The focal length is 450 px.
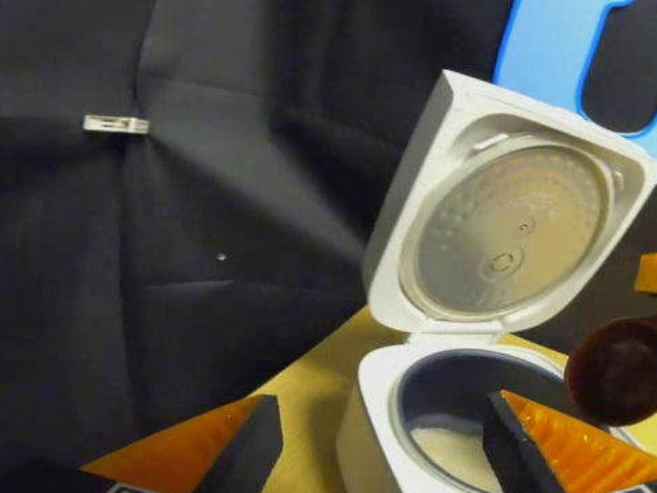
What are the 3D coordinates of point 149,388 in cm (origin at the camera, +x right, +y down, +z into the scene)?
(-35.4, 31.6, 76.7)

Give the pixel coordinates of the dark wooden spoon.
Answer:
(635, 365)

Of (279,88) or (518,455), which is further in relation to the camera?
(279,88)

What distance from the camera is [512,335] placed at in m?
0.691

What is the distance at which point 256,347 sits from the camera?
872 mm

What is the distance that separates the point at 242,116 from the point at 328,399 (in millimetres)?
490

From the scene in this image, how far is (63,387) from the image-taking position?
0.633 metres

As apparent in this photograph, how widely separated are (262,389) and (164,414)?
18.80 inches

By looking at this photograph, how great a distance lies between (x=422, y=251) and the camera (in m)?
0.334

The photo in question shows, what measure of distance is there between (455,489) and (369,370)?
130mm

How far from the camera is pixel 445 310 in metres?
0.390

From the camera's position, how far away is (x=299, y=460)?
15.50 inches

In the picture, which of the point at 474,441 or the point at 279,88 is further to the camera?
the point at 279,88

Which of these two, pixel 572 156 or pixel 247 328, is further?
pixel 247 328

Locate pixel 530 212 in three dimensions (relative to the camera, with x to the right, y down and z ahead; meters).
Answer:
(0.164, -0.030, 0.328)

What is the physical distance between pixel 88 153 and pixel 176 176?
0.155 metres

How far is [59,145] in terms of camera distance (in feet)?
1.695

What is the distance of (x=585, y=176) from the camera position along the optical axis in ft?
1.014
